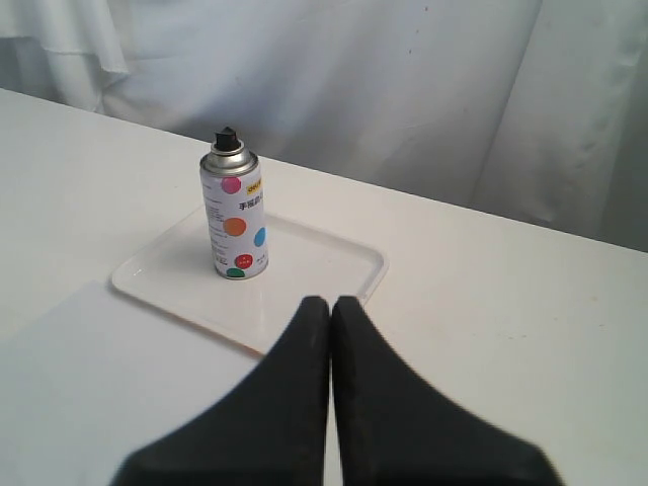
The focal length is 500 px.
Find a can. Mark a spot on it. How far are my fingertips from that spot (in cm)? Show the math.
Where the fingertips would meet: pixel (329, 361), depth ≈ 12.0 cm
Can: pixel (230, 169), depth ≈ 46.0 cm
Ahead = object depth − fingertip depth = 46.0 − 12.0 = 34.0 cm
Right of the fingertips ≈ -8.7 cm
Down from the fingertips ≈ -8.1 cm
Total distance = √(ahead² + right² + down²) = √(34.0² + (-8.7)² + (-8.1)²) = 36.0 cm
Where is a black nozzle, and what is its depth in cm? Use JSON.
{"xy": [228, 142], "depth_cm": 46.5}
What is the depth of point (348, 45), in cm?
82.4
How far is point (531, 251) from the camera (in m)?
0.608
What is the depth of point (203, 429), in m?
0.063
